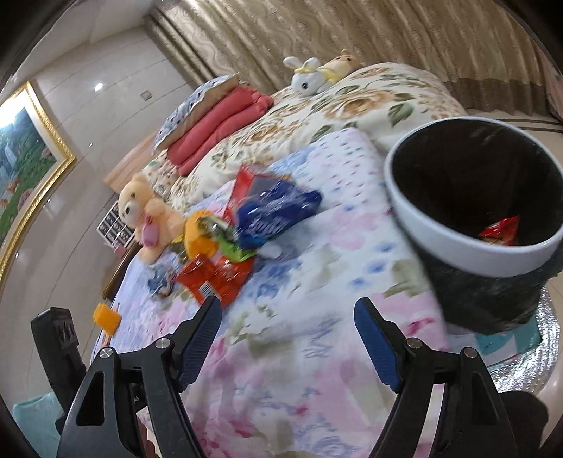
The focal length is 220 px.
**What's the as-the-crow-flies distance from the orange-red packet near column 214, row 276 to pixel column 117, row 243?**
~47.1 inches

**Work out how far the orange-red packet near column 214, row 276 is from the camera's viewpoint.**
~9.0 inches

**How far away from the viewer does the blue bag near column 274, row 213 sit?**
~8.8 inches

**Estimate how far from the lens pixel column 296, row 236 is.**
~9.6 inches

**Which of these two is further from the camera: pixel column 377, row 314, the white-rimmed bin near column 468, row 225?**
The white-rimmed bin near column 468, row 225

**Depth ordering question: pixel column 413, row 293 in front of pixel column 423, row 131 relative to the camera?**
Yep

**When you look at this photo, can you tell me which of the two, the green wrapper near column 229, row 237 or pixel column 365, row 307, is positioned farther away from the camera that took it?**
The green wrapper near column 229, row 237

